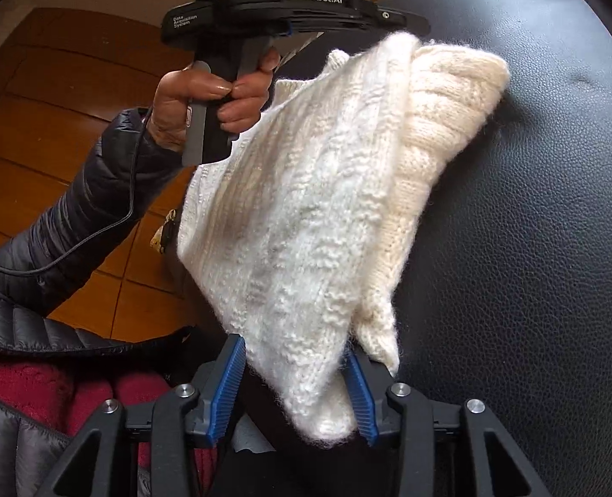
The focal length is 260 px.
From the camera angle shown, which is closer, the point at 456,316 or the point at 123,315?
the point at 456,316

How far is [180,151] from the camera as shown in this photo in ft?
0.69

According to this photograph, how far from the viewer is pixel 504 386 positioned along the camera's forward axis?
6.6 centimetres

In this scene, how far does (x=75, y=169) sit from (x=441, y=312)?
1559 millimetres

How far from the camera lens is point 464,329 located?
0.09m

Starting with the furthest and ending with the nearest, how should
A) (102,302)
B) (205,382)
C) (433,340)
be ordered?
(102,302), (433,340), (205,382)

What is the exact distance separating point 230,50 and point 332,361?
199 millimetres

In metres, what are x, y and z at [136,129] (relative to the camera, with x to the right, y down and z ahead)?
(-0.157, -0.117, 0.193)

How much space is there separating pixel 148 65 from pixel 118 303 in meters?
1.39

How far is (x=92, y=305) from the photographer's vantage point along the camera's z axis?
0.89 metres

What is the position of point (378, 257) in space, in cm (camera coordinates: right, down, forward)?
(3.1, 0.3, 11.0)

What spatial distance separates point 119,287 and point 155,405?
123.2 cm

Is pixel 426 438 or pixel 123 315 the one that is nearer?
pixel 426 438

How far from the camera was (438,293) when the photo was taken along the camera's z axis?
0.10 meters

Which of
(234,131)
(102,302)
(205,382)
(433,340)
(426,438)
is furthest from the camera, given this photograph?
(102,302)

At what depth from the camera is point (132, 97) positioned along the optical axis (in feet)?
3.53

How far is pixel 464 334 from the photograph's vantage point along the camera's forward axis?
0.289 feet

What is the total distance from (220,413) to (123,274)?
4.056 feet

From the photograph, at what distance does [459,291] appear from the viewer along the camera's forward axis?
9.7 cm

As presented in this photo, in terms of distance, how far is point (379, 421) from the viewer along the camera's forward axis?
6.2 centimetres

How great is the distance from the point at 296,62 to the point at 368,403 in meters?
0.56

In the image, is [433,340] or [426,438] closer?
[426,438]

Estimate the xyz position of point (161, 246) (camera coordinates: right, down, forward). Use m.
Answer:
(-0.540, -0.015, 0.885)
